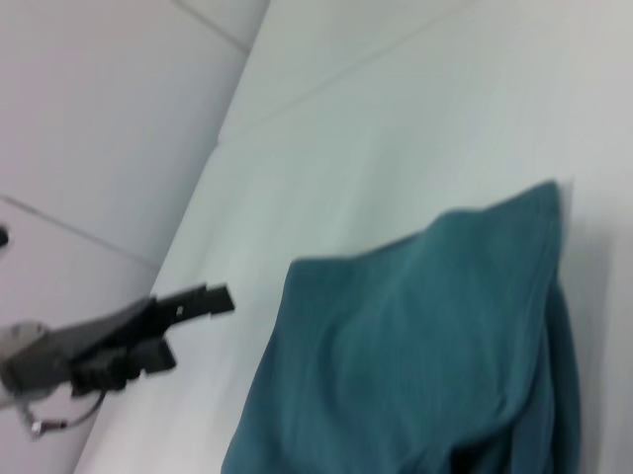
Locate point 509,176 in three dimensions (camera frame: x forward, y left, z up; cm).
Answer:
(36.2, -11.3, 3.9)

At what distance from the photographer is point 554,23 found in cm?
38.5

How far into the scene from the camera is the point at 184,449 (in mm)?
576

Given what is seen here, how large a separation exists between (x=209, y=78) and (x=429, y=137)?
65.1 cm

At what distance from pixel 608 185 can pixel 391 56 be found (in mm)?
306

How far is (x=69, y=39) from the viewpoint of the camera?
0.894 metres

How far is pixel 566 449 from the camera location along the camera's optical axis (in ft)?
0.848

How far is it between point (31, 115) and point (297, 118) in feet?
1.414

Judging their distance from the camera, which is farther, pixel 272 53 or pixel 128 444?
pixel 272 53

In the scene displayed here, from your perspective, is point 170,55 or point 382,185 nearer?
point 382,185

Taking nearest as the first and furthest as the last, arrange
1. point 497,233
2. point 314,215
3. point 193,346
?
1. point 497,233
2. point 314,215
3. point 193,346

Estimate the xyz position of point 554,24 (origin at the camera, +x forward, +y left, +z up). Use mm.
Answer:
(385, -147, 138)

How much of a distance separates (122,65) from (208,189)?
24.7cm

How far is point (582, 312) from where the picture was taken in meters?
0.284

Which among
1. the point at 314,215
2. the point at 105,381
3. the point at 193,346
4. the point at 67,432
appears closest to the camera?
the point at 105,381

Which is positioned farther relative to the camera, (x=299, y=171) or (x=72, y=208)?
(x=72, y=208)

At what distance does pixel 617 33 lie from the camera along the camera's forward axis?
1.106 feet

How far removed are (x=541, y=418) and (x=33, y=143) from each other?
0.831 meters

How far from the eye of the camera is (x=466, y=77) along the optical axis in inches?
17.41

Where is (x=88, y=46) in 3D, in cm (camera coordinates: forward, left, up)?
(90.9, 35.1, 29.2)

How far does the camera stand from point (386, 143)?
50.1 cm

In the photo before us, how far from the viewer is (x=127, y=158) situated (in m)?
0.948

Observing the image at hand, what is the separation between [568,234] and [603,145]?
0.051 meters
